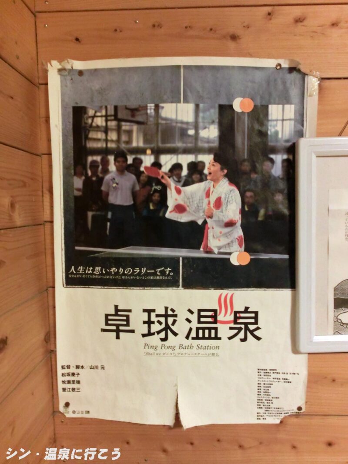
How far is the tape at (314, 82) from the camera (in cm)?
60.7
